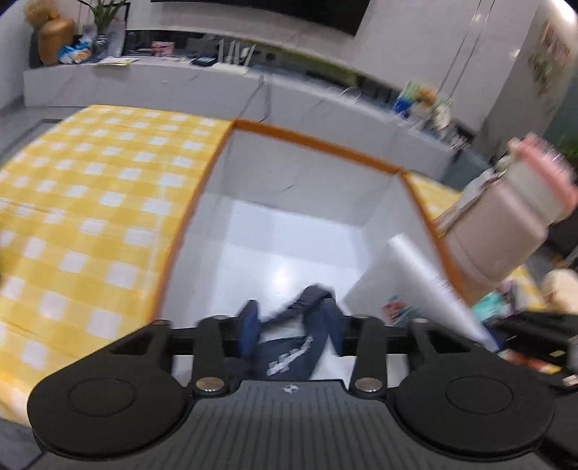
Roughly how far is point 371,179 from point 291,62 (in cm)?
140.5

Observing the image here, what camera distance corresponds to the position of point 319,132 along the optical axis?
140.3cm

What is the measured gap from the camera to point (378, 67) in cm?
132.3

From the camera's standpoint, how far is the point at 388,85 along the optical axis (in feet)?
4.608

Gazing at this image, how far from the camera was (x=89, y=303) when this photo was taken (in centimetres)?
18.9

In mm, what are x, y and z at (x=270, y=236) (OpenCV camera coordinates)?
(-23, -6, 314)

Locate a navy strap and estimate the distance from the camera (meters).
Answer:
(289,347), 0.211 meters

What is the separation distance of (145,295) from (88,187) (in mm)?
189

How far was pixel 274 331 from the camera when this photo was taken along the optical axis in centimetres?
22.9

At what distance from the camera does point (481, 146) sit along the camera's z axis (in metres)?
1.593

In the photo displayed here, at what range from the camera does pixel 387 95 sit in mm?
1466

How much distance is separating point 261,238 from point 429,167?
1.605 m

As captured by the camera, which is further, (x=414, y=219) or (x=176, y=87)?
(x=176, y=87)

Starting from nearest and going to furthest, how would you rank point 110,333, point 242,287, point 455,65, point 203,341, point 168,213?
point 203,341 < point 110,333 < point 242,287 < point 168,213 < point 455,65

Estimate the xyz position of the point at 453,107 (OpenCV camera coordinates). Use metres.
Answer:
(1.134, -0.932, 1.452)

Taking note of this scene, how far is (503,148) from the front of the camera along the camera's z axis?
1.536 m

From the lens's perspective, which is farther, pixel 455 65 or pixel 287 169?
pixel 455 65

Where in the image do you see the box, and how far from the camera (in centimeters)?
(314, 148), 30.0 centimeters

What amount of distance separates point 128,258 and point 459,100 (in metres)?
2.028
